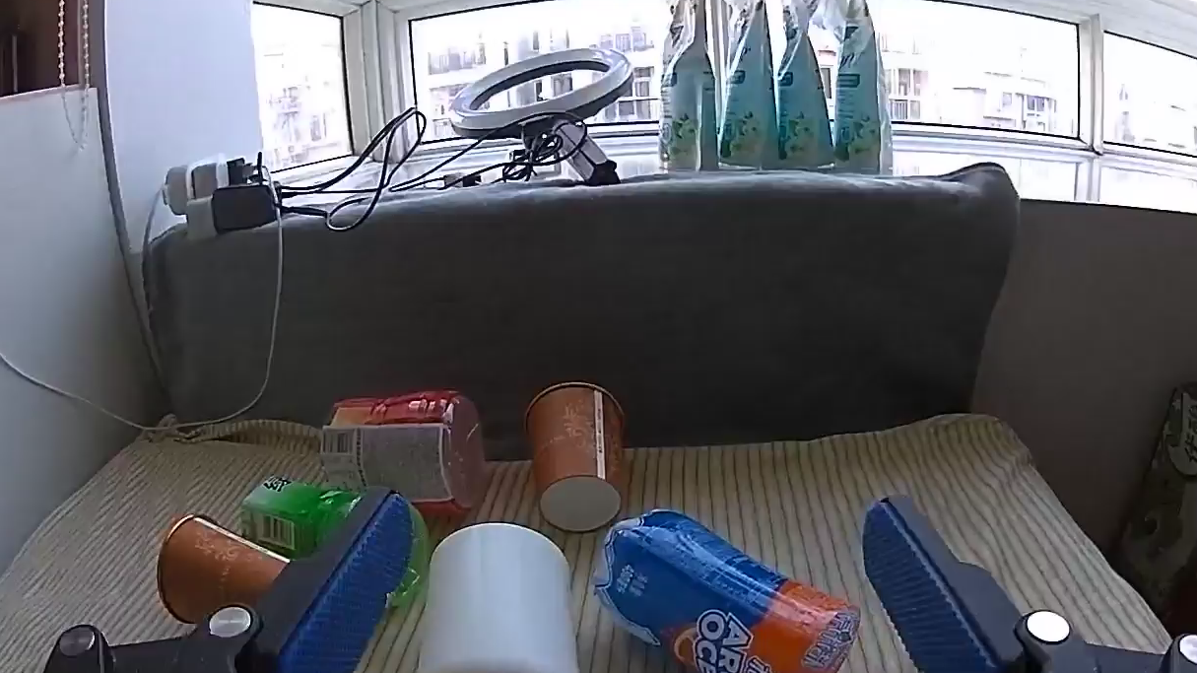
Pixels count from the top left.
Would it be false to say the green bottle at pixel (x=286, y=516) is to the right of the copper cup at pixel (x=570, y=423) from the camera's view?
yes
If the items were listed from top to bottom as they appear in the image, would the white cup at pixel (x=499, y=658) come before the green bottle at pixel (x=286, y=516)?
no
If objects are stored in an array ordered by image column, with index 0 at the left, which gets index 0: the copper cup at pixel (x=570, y=423) or the green bottle at pixel (x=286, y=516)?
the green bottle
